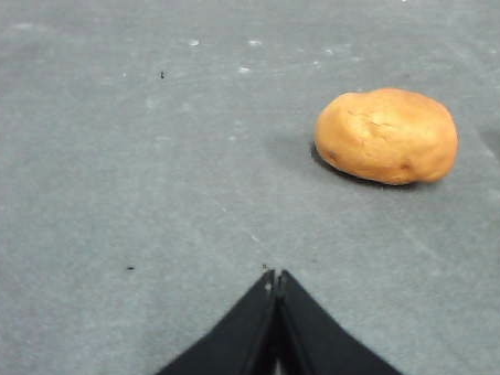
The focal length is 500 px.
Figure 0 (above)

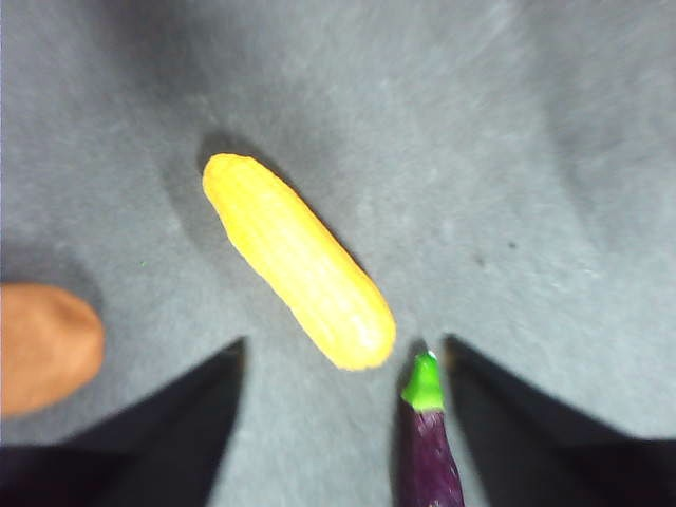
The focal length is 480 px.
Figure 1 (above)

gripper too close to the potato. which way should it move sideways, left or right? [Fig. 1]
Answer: Right.
